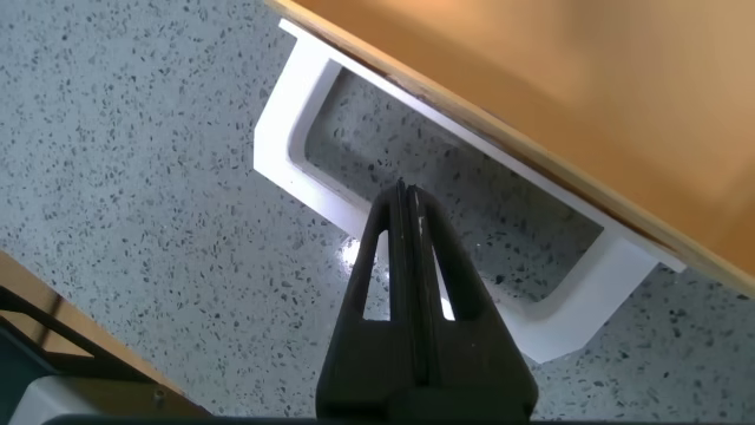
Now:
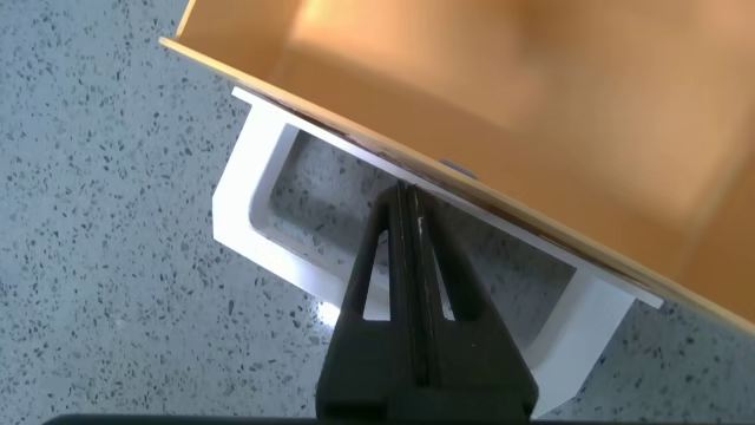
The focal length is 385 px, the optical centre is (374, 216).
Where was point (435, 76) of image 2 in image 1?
out of view
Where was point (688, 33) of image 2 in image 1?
out of view
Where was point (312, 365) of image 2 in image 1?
hidden
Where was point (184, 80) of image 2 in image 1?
out of view
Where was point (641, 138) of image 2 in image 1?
out of view
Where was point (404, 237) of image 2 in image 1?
on the gripper
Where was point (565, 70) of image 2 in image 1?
out of view
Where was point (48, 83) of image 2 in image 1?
out of view
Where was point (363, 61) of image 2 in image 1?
out of view
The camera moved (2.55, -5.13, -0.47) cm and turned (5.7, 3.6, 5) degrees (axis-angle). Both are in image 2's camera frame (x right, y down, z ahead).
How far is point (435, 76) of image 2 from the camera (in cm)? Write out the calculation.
Match in image 1: out of view, so can't triangulate
Estimated depth ≈ 14.8 cm
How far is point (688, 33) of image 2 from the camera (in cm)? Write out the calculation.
Match in image 1: out of view, so can't triangulate
Estimated depth ≈ 13.2 cm
